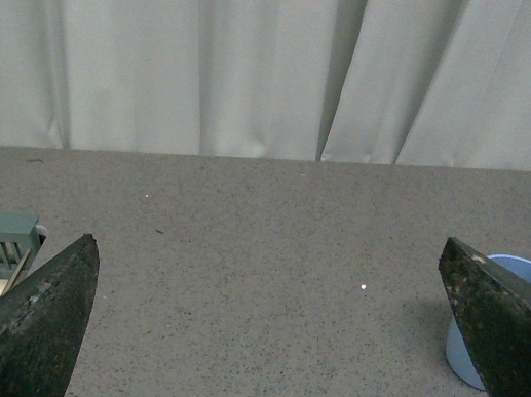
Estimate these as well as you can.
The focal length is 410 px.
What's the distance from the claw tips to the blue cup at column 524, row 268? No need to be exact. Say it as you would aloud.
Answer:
thirty-five centimetres
